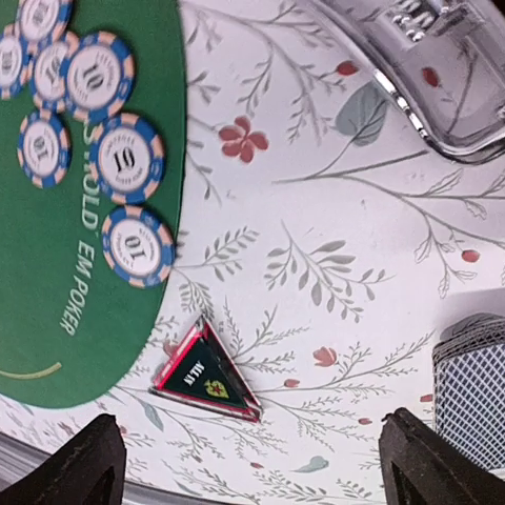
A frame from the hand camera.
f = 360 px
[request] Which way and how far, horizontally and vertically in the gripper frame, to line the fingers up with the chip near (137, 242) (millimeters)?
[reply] Go 52 millimeters left and 22 millimeters up.
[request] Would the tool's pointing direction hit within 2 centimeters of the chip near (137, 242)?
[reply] no
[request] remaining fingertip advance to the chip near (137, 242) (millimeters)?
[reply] Roughly 85 millimeters ahead of the tips.
